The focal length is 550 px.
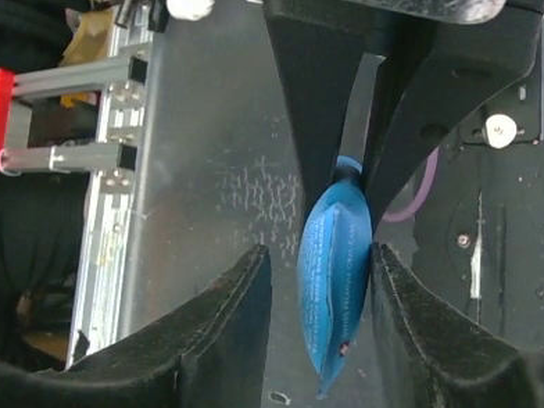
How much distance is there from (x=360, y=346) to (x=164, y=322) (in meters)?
0.442

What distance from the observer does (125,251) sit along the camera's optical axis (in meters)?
0.721

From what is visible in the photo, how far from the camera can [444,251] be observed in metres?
0.472

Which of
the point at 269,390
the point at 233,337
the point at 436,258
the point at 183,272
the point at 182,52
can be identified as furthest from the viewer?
the point at 182,52

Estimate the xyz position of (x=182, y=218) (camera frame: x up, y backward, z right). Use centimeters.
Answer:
(-1.7, -66.8, -10.5)

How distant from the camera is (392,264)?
0.120 metres

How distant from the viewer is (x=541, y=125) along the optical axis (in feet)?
1.422

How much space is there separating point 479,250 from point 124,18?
56.8cm

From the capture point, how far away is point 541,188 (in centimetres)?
43.1

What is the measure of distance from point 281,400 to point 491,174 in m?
0.304

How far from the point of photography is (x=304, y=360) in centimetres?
54.4

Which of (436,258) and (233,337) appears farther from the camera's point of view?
(436,258)

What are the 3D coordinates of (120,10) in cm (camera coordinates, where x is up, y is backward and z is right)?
(26.6, -76.3, -20.7)

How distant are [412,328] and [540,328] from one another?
0.398 metres

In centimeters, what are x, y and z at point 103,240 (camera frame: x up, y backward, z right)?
(-4.8, -74.9, -21.9)

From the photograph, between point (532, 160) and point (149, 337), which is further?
point (532, 160)

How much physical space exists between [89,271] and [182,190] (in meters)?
0.190

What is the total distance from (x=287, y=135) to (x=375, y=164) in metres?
0.440

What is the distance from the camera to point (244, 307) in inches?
4.20

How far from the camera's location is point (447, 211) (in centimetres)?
47.4

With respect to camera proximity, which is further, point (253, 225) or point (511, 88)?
point (253, 225)

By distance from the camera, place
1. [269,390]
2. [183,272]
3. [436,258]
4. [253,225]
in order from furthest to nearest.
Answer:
[183,272]
[253,225]
[269,390]
[436,258]

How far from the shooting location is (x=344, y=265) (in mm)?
127
